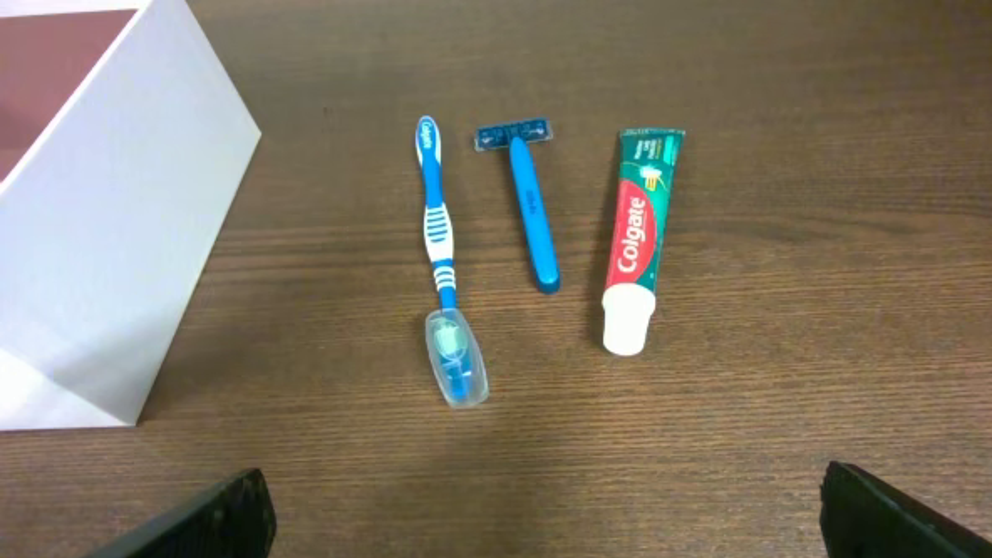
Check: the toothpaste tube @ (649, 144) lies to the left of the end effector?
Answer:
no
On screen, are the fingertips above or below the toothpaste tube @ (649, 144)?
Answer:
below
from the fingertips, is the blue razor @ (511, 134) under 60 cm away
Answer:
yes
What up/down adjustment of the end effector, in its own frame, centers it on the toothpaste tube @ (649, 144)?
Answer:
1.1 in up
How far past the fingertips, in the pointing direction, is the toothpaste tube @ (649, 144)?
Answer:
approx. 8.6 in
